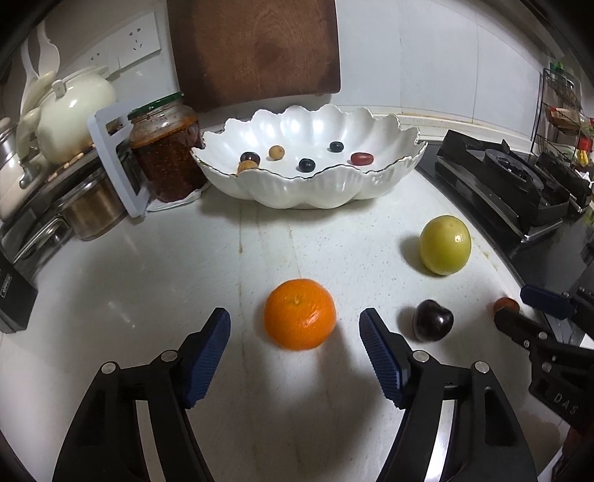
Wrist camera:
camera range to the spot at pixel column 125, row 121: 22.8cm.
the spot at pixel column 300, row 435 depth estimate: 10.0cm.
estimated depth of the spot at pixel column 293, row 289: 13.1cm.
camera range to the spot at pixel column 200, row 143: 26.4cm.
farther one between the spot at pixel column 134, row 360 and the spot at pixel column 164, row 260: The spot at pixel column 164, row 260.
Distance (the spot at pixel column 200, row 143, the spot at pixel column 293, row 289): 24.9cm.
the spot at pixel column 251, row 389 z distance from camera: 12.2cm.
